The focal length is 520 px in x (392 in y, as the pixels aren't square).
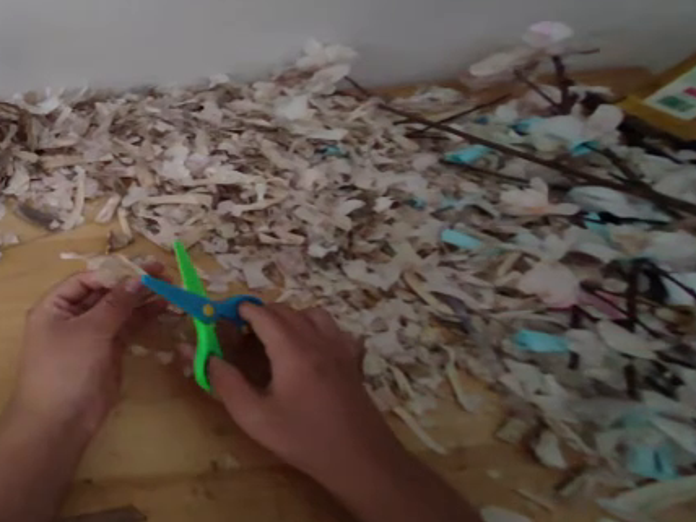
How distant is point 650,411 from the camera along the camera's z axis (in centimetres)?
48.6

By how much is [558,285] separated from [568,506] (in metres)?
0.17

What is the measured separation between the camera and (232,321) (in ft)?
1.24

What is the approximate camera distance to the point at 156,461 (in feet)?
1.14

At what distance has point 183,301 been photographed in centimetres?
33.6

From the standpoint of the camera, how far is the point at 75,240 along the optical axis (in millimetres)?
397

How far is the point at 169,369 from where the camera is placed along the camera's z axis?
38.1cm

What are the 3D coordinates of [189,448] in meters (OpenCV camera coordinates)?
(-0.090, 0.159, 0.360)

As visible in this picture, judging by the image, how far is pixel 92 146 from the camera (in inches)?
17.22

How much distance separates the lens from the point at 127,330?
1.233 ft

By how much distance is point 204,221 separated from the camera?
44.8 centimetres

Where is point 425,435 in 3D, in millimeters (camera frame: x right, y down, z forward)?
(38, 144, 441)

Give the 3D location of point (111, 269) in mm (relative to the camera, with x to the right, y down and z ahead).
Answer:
(-130, 14, 324)
